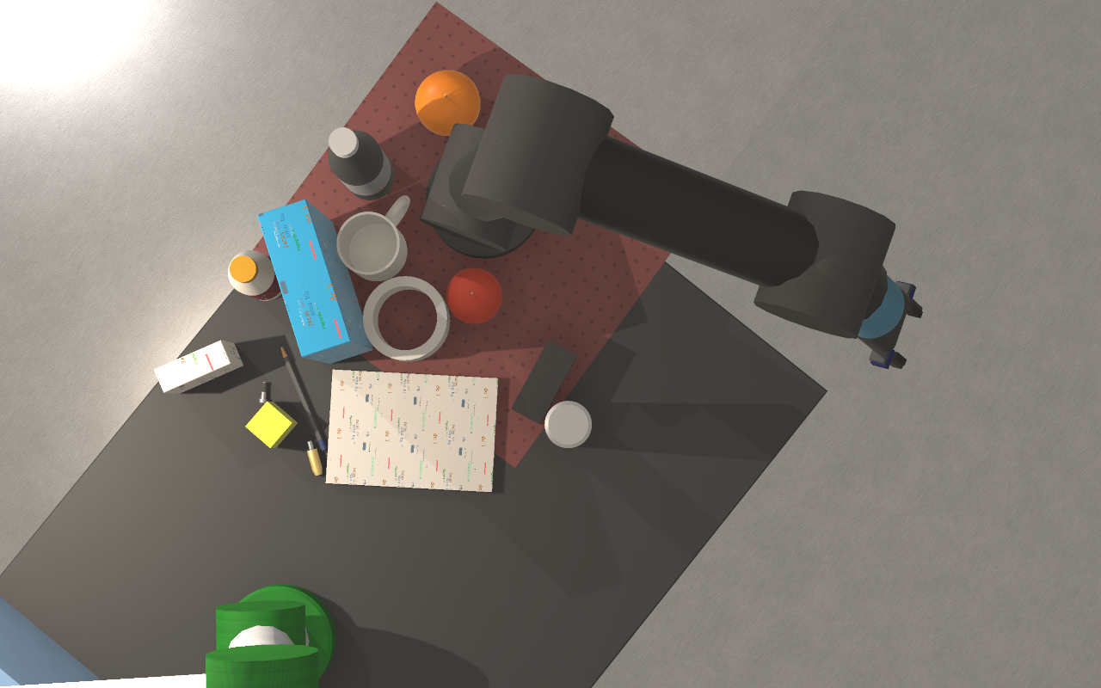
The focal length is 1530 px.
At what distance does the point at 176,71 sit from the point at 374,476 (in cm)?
126.6

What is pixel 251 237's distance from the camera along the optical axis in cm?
278.6

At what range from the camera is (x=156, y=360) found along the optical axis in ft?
9.107

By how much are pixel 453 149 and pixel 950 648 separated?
152.1 cm

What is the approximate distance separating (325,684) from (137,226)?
1242 mm

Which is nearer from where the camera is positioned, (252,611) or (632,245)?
(252,611)

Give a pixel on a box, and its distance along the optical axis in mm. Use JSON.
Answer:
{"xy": [314, 283], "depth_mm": 1654}

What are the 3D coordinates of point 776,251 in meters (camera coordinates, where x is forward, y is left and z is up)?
(1.431, -0.212, 0.087)

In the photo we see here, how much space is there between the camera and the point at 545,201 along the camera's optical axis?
1.337 m

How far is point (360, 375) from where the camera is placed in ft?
6.027

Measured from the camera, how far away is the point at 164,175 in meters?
2.793

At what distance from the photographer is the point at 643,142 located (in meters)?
2.788

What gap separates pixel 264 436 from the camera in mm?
1805

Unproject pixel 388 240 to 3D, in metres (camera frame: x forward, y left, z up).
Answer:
(1.851, 0.197, 0.126)

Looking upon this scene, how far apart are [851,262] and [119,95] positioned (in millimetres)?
1772

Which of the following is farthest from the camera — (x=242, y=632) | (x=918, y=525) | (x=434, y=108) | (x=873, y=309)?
(x=918, y=525)

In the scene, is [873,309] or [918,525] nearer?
[873,309]

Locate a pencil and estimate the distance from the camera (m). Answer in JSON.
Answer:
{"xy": [304, 400], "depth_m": 1.840}

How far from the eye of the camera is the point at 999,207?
2777mm
